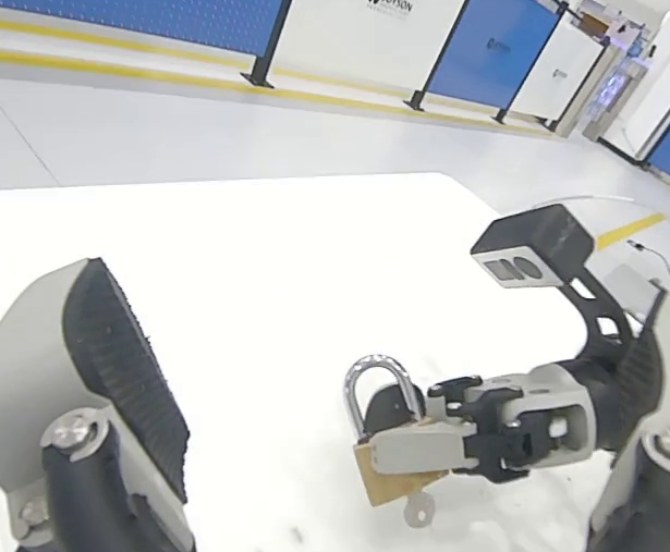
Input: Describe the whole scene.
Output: A second robot arm reaches in from the right over a bright white table and holds a padlock, with a key showing just below it. Behind the table is a pale floor with yellow lines and a row of blue and white panels.
Input: From where this photo was taken, how far away is the small silver key located at 417,508?
Output: Somewhere near 0.31 meters.
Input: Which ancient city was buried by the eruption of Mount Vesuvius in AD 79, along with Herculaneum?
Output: Pompeii was buried by the eruption.
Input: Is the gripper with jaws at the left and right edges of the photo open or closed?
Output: It is open.
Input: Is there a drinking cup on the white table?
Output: No, there isn't.
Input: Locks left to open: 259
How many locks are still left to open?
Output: There are 259 locks left to open.
